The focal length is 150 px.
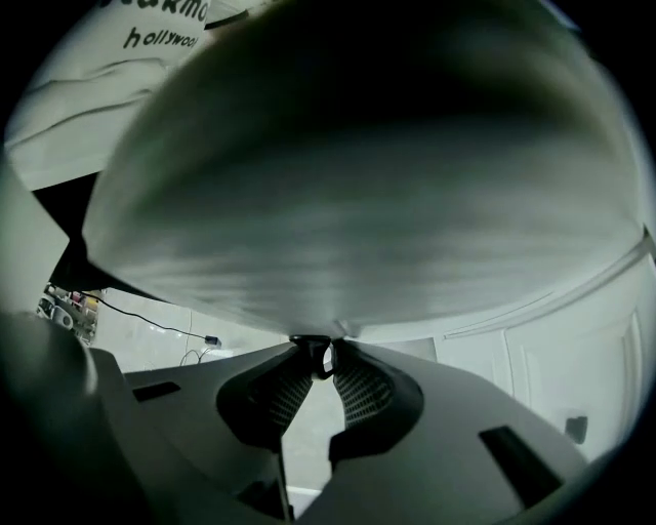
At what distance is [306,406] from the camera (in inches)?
18.25

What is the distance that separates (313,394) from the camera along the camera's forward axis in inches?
19.24

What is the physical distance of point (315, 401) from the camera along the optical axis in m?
0.472
